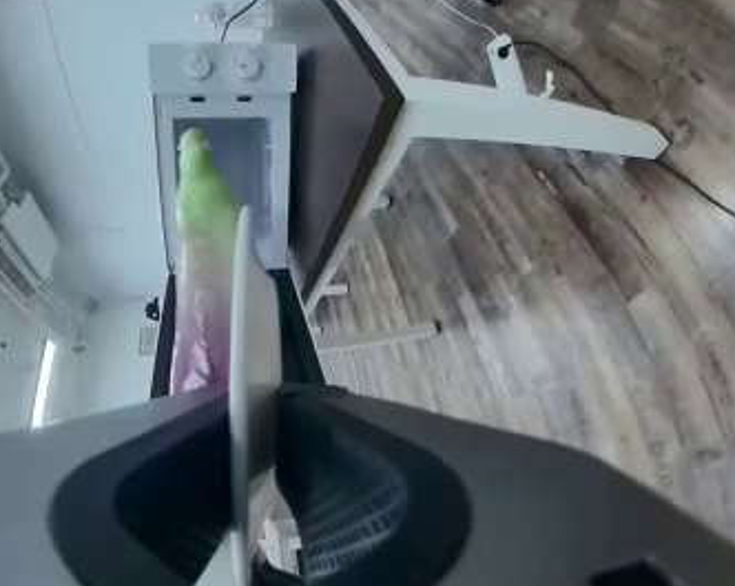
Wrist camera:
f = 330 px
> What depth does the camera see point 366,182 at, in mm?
380 mm.
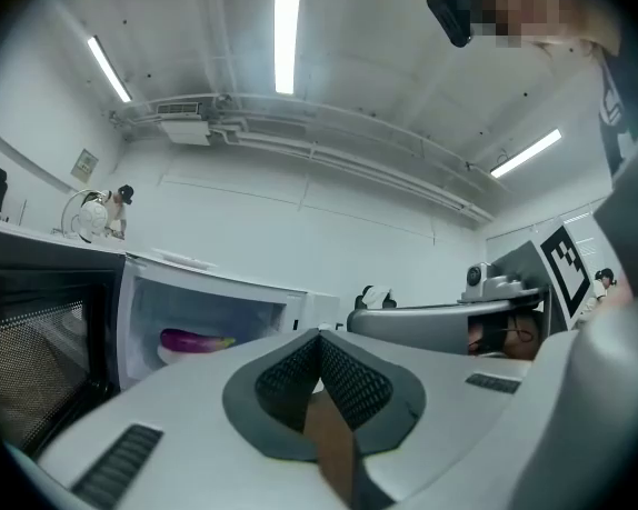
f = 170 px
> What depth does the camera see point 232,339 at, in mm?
367 mm.
